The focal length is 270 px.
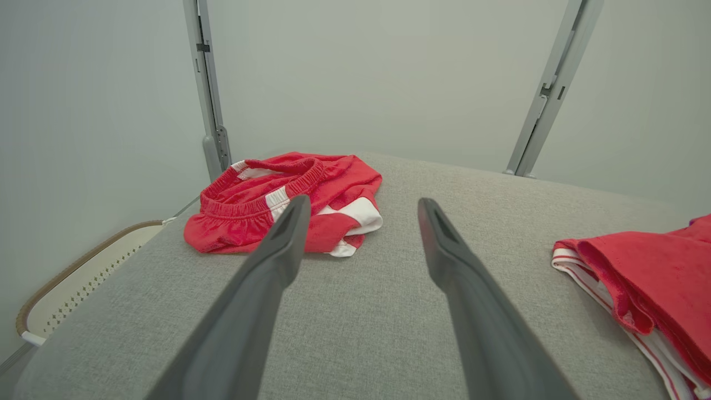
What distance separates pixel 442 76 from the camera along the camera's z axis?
2.478ft

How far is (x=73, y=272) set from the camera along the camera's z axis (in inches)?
19.13

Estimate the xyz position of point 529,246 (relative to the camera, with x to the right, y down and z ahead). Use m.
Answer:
(0.201, 0.063, 0.309)

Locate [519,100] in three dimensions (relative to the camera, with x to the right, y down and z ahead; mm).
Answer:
(460, -258, 750)

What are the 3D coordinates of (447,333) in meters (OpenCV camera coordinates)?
(0.076, 0.115, 0.221)

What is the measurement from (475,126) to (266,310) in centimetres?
86.0

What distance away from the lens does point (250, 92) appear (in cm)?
87.0

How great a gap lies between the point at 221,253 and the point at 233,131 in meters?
0.786

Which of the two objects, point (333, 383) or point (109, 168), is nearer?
point (333, 383)

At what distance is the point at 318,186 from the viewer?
31.9cm

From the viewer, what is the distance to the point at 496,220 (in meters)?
0.348

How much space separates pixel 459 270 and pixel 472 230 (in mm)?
277

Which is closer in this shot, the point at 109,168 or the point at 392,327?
the point at 392,327

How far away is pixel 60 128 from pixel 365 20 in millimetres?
696

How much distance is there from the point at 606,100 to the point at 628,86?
5.6 cm

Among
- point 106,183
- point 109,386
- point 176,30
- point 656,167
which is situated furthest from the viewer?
point 656,167

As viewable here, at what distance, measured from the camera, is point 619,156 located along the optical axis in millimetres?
762

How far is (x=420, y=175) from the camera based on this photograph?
446 millimetres

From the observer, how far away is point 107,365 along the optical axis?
0.190 metres

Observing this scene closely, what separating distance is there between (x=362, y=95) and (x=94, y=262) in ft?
2.478

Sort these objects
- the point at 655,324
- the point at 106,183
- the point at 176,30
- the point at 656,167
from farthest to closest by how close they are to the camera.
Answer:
1. the point at 656,167
2. the point at 176,30
3. the point at 106,183
4. the point at 655,324

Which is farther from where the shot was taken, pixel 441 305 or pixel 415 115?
pixel 415 115

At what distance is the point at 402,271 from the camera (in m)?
0.268
